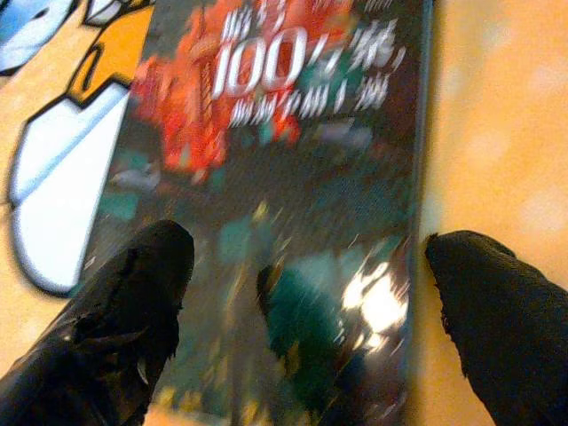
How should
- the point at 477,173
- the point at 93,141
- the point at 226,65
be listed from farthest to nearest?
the point at 93,141 > the point at 226,65 > the point at 477,173

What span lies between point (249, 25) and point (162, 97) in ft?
0.16

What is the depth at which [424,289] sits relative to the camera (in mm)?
102

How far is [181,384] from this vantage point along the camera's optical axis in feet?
0.41

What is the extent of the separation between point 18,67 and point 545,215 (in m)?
0.32

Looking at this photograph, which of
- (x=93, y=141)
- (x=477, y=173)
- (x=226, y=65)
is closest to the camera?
(x=477, y=173)

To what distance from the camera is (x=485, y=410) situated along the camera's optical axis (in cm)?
9.3

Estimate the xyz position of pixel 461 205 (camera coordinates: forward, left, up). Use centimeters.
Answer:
(10.9, -5.4, 0.1)

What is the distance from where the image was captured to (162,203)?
0.474ft

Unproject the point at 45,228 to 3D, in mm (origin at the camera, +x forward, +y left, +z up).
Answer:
(192, 128, -10)

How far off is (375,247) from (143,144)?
113 millimetres

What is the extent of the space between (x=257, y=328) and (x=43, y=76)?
9.25 inches

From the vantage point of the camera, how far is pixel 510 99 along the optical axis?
0.363 feet

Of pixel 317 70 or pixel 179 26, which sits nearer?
pixel 317 70

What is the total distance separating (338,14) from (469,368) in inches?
4.74

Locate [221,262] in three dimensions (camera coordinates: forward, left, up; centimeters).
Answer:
(12.8, 2.2, -1.9)

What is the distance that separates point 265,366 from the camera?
0.11m

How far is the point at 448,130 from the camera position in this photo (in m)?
0.11

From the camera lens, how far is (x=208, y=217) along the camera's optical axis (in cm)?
13.2

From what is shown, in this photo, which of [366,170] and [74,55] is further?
[74,55]

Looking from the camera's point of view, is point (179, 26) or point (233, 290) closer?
point (233, 290)

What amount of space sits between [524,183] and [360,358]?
0.07 m

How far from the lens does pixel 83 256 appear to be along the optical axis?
0.535ft
